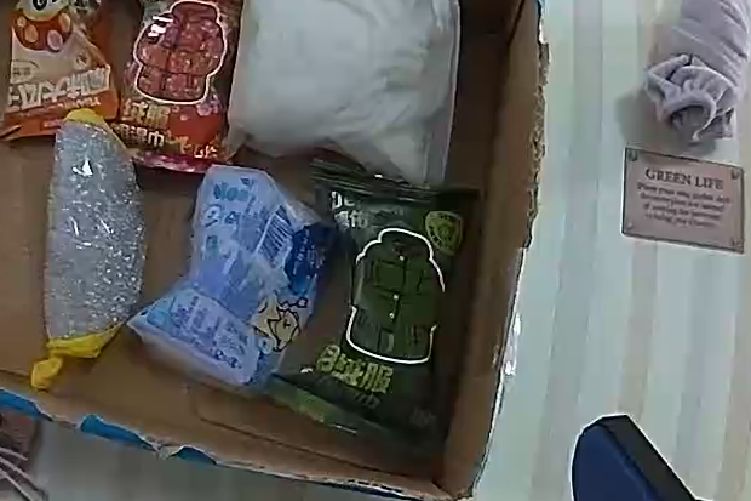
Which way would a fan aimed from the green packet @ column 366, row 362 at the blue snack packet @ column 238, row 307 push the air, right or left as seen by the camera? Answer: left
If the blue snack packet @ column 238, row 307 were mistakenly moved to exactly where the green packet @ column 366, row 362 is, would it shift to the left or right? Answer: right
To slip past the lilac towel @ column 695, row 78 without contact, should the gripper travel along the right or left part of the frame? Answer: left
